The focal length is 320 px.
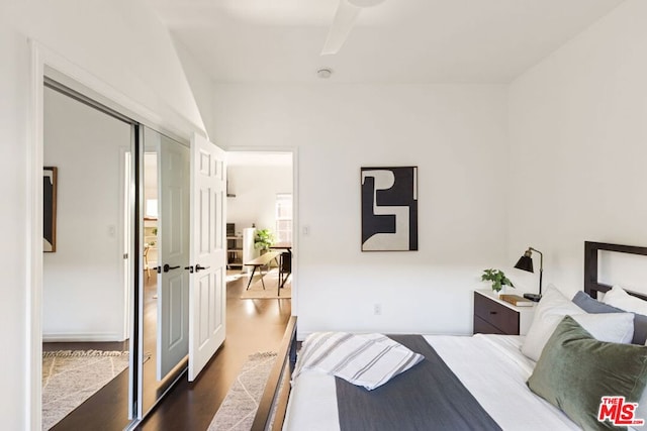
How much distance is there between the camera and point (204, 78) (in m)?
3.00

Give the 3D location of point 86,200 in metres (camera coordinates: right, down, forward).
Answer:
(-1.43, -0.09, 1.93)

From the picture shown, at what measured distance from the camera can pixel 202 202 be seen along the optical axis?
8.62ft

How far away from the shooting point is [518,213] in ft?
10.3

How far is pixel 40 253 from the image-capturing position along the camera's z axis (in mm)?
1240

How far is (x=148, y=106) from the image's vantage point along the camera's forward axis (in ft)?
6.59

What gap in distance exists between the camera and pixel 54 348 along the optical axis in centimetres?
173

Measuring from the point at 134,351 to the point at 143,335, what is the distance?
110 millimetres

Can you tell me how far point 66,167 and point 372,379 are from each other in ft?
6.31

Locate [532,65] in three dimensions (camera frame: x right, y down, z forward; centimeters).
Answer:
(188, -135, 287)

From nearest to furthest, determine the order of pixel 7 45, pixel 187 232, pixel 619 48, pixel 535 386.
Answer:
pixel 7 45 < pixel 535 386 < pixel 619 48 < pixel 187 232

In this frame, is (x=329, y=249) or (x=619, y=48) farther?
(x=329, y=249)

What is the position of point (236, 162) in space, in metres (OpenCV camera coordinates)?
(-1.87, -1.14, 6.82)

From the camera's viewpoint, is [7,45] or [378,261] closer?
[7,45]

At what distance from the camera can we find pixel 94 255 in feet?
6.67

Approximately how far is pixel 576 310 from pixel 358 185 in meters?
2.05

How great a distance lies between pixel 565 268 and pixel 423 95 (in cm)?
204

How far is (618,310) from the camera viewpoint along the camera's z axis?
5.29ft

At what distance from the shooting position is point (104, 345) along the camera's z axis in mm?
2174

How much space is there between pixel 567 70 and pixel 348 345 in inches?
105

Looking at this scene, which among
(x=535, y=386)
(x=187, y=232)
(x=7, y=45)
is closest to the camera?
(x=7, y=45)

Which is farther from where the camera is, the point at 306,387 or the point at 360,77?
the point at 360,77

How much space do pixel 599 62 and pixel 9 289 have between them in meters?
3.46
